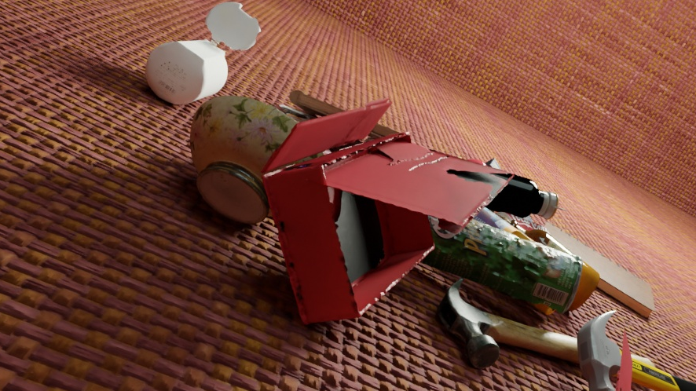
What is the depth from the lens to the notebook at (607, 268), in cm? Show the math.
Edge pixels: (544, 228), (653, 298)
True size across the view ≈ 23.0 cm
Size in pixels = sqrt((653 - 544)^2 + (298 - 228)^2) = 130 px
Focal length ≈ 720 px
Distance = focal length * true size / size in pixels = 720 * 23.0 / 130 = 127.4 cm
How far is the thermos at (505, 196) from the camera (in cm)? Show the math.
Edge pixels: (448, 173), (558, 198)
True size across the view ≈ 16.8 cm
Size in pixels = sqrt((558 - 448)^2 + (198 - 173)^2) = 113 px
Distance = focal length * true size / size in pixels = 720 * 16.8 / 113 = 107.0 cm
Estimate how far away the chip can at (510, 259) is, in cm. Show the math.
Edge pixels: (431, 231), (593, 290)
True size across the view ≈ 20.0 cm
Size in pixels = sqrt((593 - 431)^2 + (290 - 231)^2) = 172 px
Distance = focal length * true size / size in pixels = 720 * 20.0 / 172 = 83.7 cm
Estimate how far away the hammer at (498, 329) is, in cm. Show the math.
Edge pixels: (446, 292), (579, 361)
True size across the view ≈ 17.1 cm
Size in pixels = sqrt((579 - 446)^2 + (361 - 292)^2) = 150 px
Distance = focal length * true size / size in pixels = 720 * 17.1 / 150 = 82.1 cm
